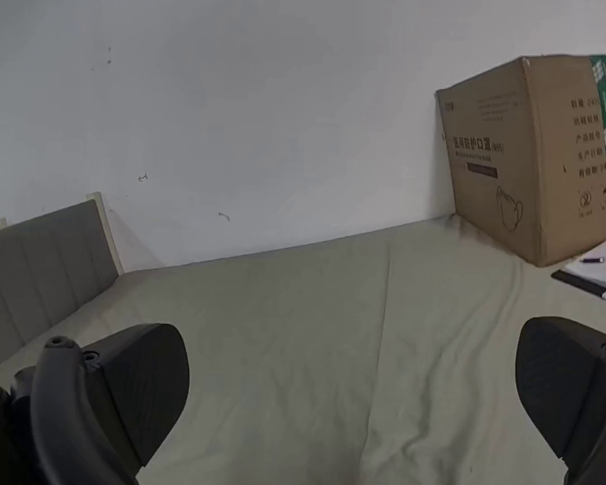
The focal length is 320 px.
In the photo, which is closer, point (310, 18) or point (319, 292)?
point (319, 292)

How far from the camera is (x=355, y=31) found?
1.00 m

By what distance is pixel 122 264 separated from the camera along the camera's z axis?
1390 millimetres

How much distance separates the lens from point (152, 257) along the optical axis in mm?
1365

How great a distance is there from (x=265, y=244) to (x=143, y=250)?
581mm

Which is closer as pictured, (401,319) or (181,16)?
(401,319)

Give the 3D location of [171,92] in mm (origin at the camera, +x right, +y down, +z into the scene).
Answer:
(-555, -579, 1130)

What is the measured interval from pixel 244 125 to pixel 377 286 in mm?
784

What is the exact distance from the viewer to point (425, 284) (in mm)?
728

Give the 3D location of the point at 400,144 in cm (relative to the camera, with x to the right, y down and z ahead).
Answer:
(37.2, -37.1, 112.8)

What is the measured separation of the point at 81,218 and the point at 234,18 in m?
1.03

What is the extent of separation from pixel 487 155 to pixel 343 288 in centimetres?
56.1

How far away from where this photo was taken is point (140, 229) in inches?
52.32

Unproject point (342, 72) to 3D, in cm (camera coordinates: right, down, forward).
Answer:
(13.6, -63.1, 105.8)

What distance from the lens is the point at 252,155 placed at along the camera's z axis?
1187 mm

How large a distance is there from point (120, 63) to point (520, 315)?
1.63 metres

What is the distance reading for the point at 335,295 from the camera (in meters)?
0.79

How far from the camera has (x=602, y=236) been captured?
57.5 cm

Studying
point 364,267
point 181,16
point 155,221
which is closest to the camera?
point 364,267

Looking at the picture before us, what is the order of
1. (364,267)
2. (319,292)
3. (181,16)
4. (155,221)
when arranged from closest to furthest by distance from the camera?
(319,292) < (364,267) < (181,16) < (155,221)

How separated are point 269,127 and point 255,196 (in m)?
0.27

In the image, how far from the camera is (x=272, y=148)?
3.844ft

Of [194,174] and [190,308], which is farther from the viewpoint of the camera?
[194,174]
